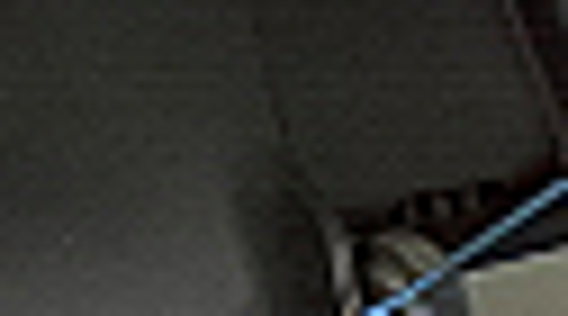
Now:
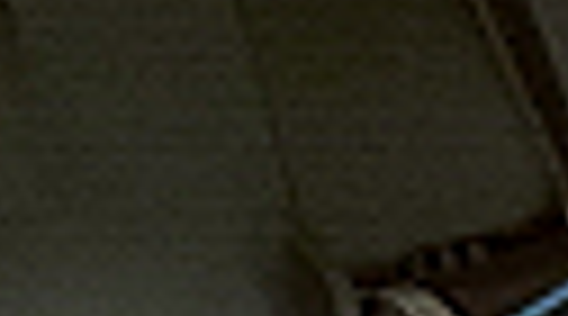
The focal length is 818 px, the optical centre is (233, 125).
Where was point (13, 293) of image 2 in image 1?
out of view
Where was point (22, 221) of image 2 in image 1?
[0, 151]
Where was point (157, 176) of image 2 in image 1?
[143, 107]
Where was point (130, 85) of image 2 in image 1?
[116, 12]
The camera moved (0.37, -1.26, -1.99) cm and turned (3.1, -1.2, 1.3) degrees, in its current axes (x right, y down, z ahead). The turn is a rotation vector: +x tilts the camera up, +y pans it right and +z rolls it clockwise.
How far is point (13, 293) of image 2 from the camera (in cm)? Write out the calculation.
In image 1: out of view, so can't triangulate
Estimated depth ≈ 40.5 cm
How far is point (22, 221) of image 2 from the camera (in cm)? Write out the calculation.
In image 1: (0, 151)
Lens distortion: small
Without the rotation = (0, 151) rotated by (-3.1, 1.2, -1.3) degrees = (19, 200)
Disparity in y = 200 - 221 = -21 px
Pixels from centre = 200 - 125 = 75 px
Depth = (focal length * move down - pixels from centre * move ahead) / disparity = (818 * (-1.26) - 75 * (-1.99)) / (-21) = (-1030.68 - (-149.25)) / (-21) = -881.43 / (-21) = 42.0 cm
